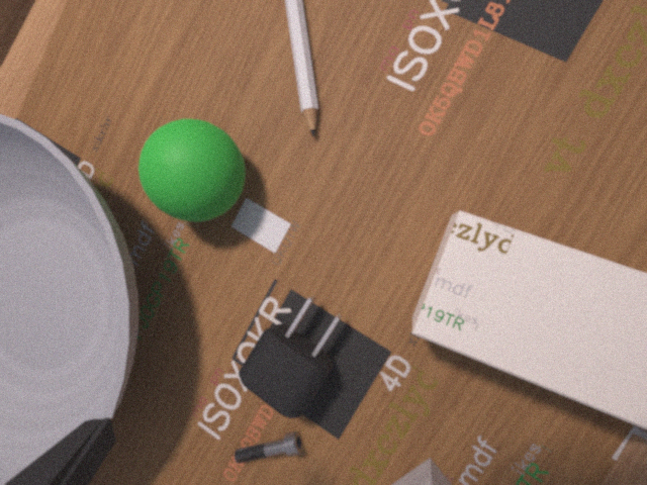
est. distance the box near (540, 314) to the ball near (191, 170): 12.2 cm
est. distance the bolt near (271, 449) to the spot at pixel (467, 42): 18.0 cm
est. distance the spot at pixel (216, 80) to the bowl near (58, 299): 12.9 cm
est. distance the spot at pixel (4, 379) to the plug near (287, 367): 15.5 cm
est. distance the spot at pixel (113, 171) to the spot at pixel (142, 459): 13.6 cm
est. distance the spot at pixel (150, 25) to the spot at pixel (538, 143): 17.5 cm
